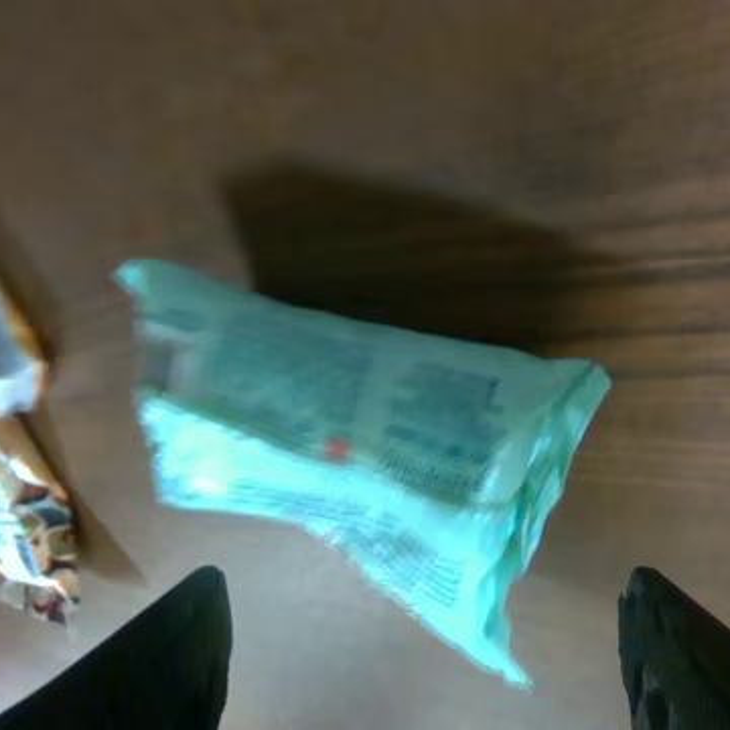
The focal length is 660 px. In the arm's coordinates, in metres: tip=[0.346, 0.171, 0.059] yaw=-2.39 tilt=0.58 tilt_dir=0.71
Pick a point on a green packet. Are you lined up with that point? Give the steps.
Green packet: at (378, 434)
Spot straight below the gripper: (522, 488)
Offset right in the picture: about -0.029 m
Offset up in the picture: about 0.004 m
Picture right, in the arm's axes = (cos(yaw), sin(yaw)) = (cos(-2.39), sin(-2.39)) = (-0.731, -0.683)
Picture up, in the arm's axes = (-sin(yaw), cos(yaw)) = (0.683, -0.731)
Move = offset right * picture right + offset up * picture up = -0.029 * (-0.731, -0.683) + 0.004 * (0.683, -0.731) = (0.024, 0.017) m
Goal = tip + move = (0.346, 0.171) + (0.024, 0.017) = (0.370, 0.188) m
Length of the move = sqrt(0.024^2 + 0.017^2) = 0.029 m
Lined up (within 0.02 m)? 0.029 >= 0.02, so no
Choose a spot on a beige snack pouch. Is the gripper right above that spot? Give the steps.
Beige snack pouch: at (13, 516)
Spot straight below the gripper: (522, 488)
Offset right in the picture: about -0.261 m
Offset up in the picture: about -0.121 m
Picture right, in the arm's axes = (cos(yaw), sin(yaw)) = (cos(-2.39), sin(-2.39)) = (-0.731, -0.683)
Picture up, in the arm's axes = (-sin(yaw), cos(yaw)) = (0.683, -0.731)
Move = offset right * picture right + offset up * picture up = -0.261 * (-0.731, -0.683) + (-0.121) * (0.683, -0.731) = (0.108, 0.267) m
Goal = tip + move = (0.346, 0.171) + (0.108, 0.267) = (0.454, 0.438) m
Length of the move = sqrt(0.108^2 + 0.267^2) = 0.288 m
Lined up (within 0.02 m)? 0.288 >= 0.02, so no
